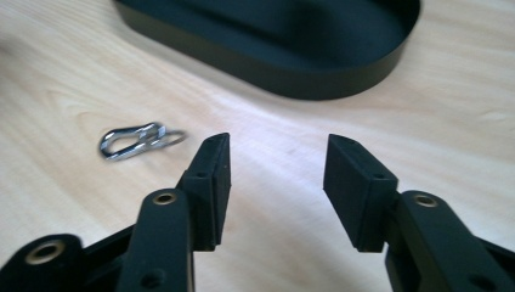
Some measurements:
Sanity check: how long is the clip seen at <137, 139> really?
2.1 inches
What is the distance between the camera and the clip seen at <137, 139>?
7.4 inches
